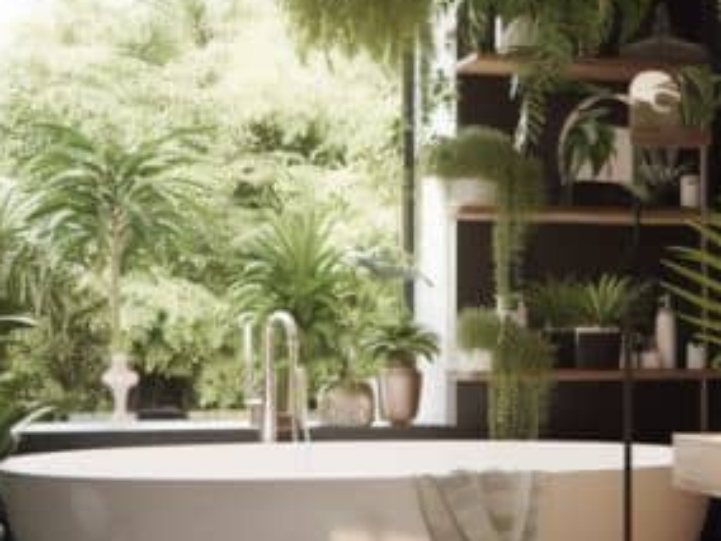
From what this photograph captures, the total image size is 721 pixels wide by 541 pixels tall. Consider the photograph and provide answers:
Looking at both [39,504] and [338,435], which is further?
[338,435]

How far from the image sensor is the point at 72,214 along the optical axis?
5778 mm

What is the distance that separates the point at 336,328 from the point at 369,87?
3186 mm

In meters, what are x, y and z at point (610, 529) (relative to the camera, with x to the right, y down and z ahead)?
(0.66, 0.68, 4.22)

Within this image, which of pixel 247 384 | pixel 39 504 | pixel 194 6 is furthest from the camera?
pixel 194 6

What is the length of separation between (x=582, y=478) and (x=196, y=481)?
1.02 metres

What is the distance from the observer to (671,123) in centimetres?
488

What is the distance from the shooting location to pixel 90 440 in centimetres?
487

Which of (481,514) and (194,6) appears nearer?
(481,514)

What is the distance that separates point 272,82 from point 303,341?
3.08 meters

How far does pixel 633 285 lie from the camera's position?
539 cm

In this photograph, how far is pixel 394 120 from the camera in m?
6.00

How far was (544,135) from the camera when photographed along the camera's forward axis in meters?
5.35

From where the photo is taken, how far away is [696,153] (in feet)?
17.7

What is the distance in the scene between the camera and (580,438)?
5.35 metres

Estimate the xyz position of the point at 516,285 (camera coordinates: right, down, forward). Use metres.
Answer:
(0.50, 0.05, 5.16)

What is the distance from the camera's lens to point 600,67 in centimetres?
520

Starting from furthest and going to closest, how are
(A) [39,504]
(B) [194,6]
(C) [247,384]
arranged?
(B) [194,6] > (C) [247,384] > (A) [39,504]

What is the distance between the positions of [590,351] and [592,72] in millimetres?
900

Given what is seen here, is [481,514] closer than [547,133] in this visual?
Yes

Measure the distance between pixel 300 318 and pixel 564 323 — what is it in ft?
2.86

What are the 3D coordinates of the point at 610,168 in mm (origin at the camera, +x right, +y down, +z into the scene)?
(807, -327, 5211)

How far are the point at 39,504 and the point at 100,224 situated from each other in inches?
77.0
